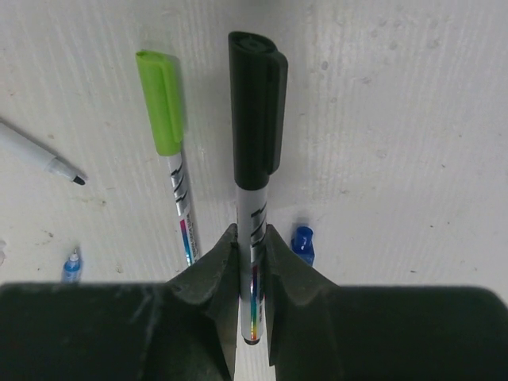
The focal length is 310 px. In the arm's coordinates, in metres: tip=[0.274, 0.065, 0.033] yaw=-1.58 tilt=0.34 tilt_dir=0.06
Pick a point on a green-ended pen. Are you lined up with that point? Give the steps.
Green-ended pen: pixel (159, 81)
Where the gripper would land: (252, 229)
Gap right in the image ≈ -0.036 m
Gap up in the image ≈ 0.068 m
Image right, in the arm's axes = (cos(yaw), sin(yaw)) = (cos(-1.58), sin(-1.58)) = (-0.009, -1.000)
Image up, in the arm's axes = (-sin(yaw), cos(yaw)) = (1.000, -0.009)
Move = gap right × image right + gap up × image up = -0.036 × (-0.009, -1.000) + 0.068 × (1.000, -0.009) = (0.068, 0.035) m
Target = tip + move = (0.274, 0.065) + (0.068, 0.035) = (0.342, 0.100) m
Distance to move = √(0.068² + 0.035²) = 0.076 m
Lined up (within 0.02 m)? 0.076 ≥ 0.02, so no
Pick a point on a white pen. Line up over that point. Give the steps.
White pen: pixel (13, 142)
Where the gripper would land: (252, 229)
Gap right in the image ≈ -0.108 m
Gap up in the image ≈ 0.040 m
Image right, in the arm's axes = (cos(yaw), sin(yaw)) = (cos(-1.58), sin(-1.58)) = (-0.009, -1.000)
Image up, in the arm's axes = (-sin(yaw), cos(yaw)) = (1.000, -0.009)
Move = gap right × image right + gap up × image up = -0.108 × (-0.009, -1.000) + 0.040 × (1.000, -0.009) = (0.041, 0.108) m
Target = tip + move = (0.274, 0.065) + (0.041, 0.108) = (0.315, 0.173) m
Distance to move = √(0.041² + 0.108²) = 0.116 m
Lined up before the move (within 0.02 m)? 0.116 ≥ 0.02, so no
